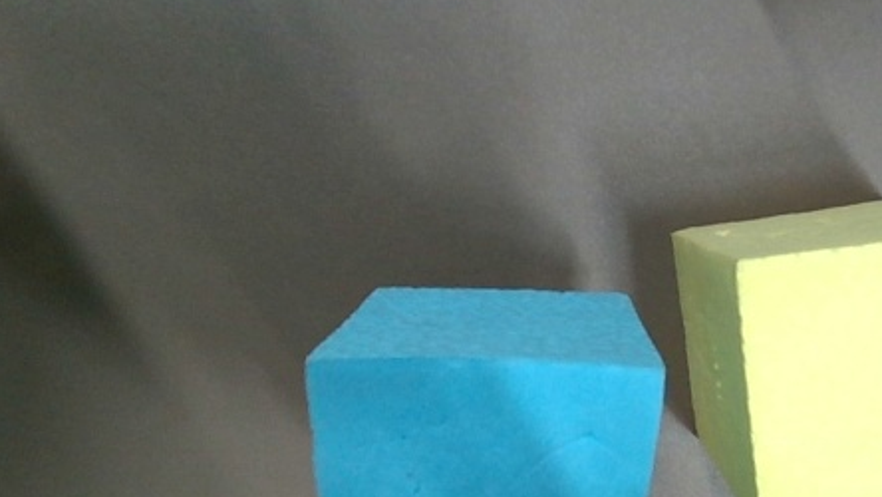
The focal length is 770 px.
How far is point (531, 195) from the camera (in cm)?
20.3
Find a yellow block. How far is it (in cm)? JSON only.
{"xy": [871, 336], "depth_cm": 14.6}
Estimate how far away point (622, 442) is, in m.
0.126
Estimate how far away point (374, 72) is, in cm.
19.7
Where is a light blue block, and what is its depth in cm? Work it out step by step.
Position in the image: (485, 420)
Opposite edges: (319, 487), (647, 496)
Size in pixels = sqrt((647 - 319)^2 + (496 - 487)^2) = 328 px
True size ≈ 5.4 cm
Depth = focal length * true size / size in pixels = 770 * 5.4 / 328 = 12.7 cm
